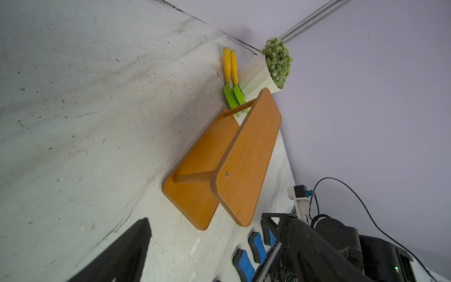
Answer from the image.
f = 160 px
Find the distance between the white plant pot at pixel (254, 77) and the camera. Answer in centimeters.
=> 52.2
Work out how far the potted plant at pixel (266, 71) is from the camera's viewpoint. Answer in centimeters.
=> 48.7
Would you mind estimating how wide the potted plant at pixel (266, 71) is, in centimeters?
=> 12.9
